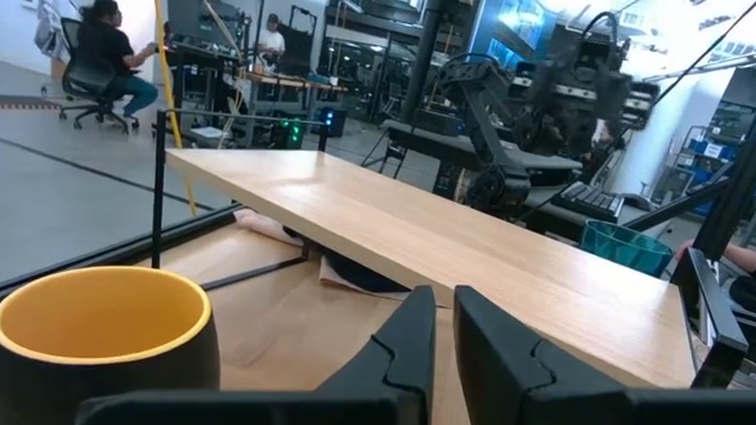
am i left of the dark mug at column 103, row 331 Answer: No
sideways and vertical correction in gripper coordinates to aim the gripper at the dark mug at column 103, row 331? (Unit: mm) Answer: left: 179, down: 74
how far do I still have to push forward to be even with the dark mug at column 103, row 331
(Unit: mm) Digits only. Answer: 101
